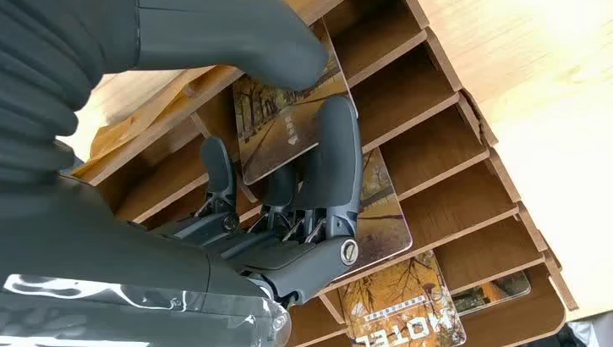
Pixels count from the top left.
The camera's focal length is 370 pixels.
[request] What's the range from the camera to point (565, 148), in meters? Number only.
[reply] 0.280
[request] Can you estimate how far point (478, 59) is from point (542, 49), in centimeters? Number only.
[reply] 4.0
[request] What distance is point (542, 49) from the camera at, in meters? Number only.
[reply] 0.230
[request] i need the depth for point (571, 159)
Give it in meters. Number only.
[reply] 0.286
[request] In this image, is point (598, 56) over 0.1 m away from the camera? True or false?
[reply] True.
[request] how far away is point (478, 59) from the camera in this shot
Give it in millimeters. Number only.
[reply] 236
